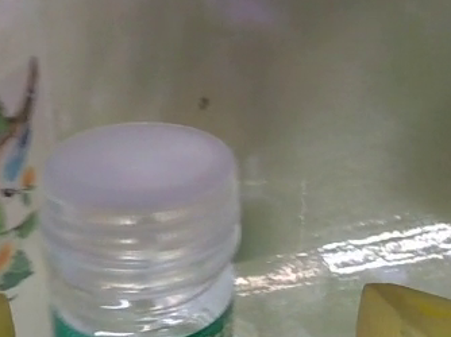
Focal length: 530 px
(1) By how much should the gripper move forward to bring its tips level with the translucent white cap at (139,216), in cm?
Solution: 0.8 cm
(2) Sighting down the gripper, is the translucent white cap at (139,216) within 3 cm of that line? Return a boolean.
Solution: true
